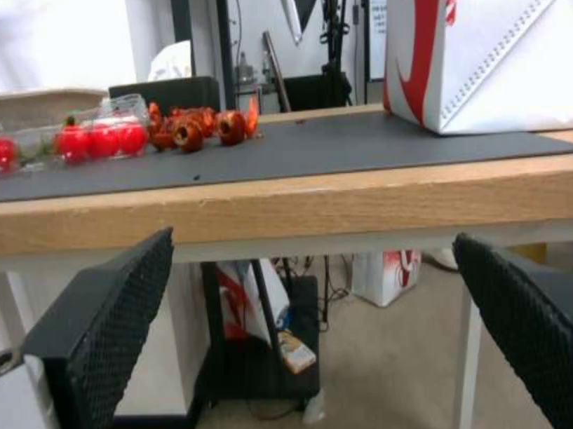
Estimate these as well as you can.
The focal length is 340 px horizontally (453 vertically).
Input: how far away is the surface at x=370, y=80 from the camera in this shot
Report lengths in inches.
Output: 95.8 inches
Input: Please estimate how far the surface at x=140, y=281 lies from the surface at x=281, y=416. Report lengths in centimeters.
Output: 112.2 centimeters
